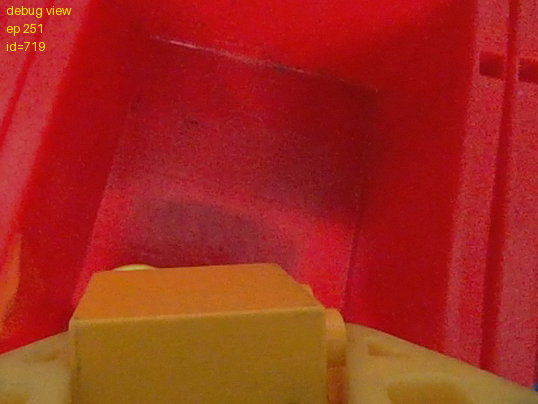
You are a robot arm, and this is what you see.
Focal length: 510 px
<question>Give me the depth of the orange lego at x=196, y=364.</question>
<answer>2.7 inches.</answer>
